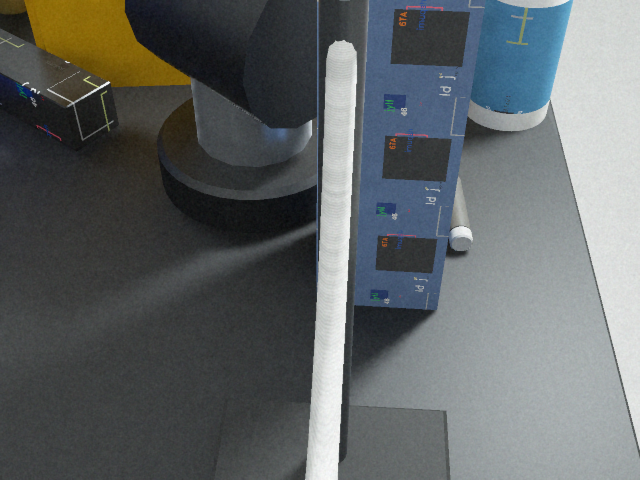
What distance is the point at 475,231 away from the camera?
1.676 feet

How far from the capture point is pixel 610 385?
16.75 inches

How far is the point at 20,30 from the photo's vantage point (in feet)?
2.262

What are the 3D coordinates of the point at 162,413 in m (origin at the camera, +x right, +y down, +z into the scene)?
(-0.080, 0.089, 0.412)

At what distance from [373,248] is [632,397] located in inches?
42.24

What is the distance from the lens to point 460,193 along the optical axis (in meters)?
0.517

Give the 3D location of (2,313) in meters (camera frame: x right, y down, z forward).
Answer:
(-0.181, 0.042, 0.460)

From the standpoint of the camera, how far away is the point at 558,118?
75.77 inches

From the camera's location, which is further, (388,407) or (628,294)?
(628,294)

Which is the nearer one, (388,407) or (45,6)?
(388,407)

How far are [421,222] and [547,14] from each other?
0.199 metres

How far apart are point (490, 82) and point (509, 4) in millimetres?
60

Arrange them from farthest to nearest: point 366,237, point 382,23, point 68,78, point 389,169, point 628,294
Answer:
point 628,294
point 68,78
point 366,237
point 389,169
point 382,23

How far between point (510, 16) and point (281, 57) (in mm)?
182

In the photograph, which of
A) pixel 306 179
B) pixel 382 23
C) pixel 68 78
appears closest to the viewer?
pixel 382 23

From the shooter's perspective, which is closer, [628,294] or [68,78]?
[68,78]

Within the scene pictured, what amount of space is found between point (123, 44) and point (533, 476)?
41.9cm

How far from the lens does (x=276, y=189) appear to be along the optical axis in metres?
0.486

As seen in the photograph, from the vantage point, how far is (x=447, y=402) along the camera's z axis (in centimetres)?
41.7

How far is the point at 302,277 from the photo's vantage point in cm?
48.1

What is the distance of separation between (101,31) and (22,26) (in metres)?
0.141

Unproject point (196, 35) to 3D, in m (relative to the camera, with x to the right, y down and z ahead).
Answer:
(-0.066, -0.110, 0.433)

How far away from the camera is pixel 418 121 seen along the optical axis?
37.3 centimetres
